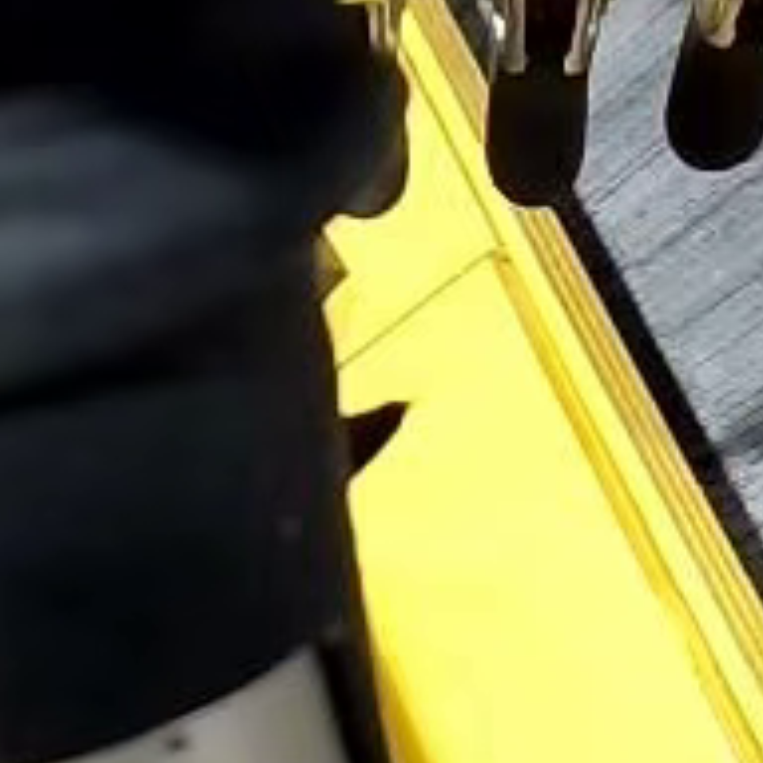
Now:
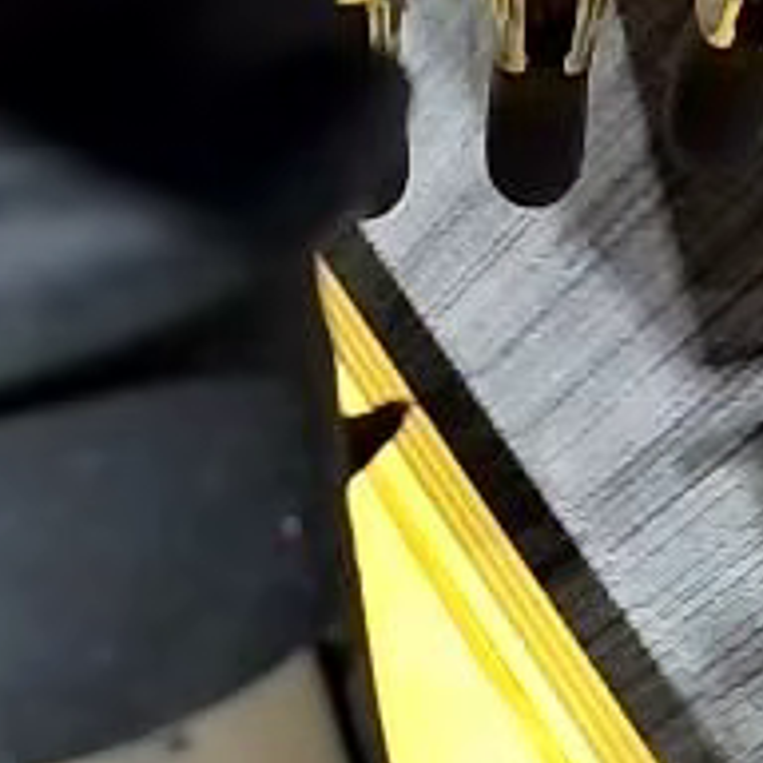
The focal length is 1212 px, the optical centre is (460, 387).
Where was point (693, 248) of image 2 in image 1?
out of view
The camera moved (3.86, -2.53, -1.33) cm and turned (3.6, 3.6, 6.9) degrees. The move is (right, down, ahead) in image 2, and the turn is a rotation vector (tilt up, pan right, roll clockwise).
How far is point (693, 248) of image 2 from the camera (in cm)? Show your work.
In image 1: out of view, so can't triangulate
Depth ≈ 63.2 cm
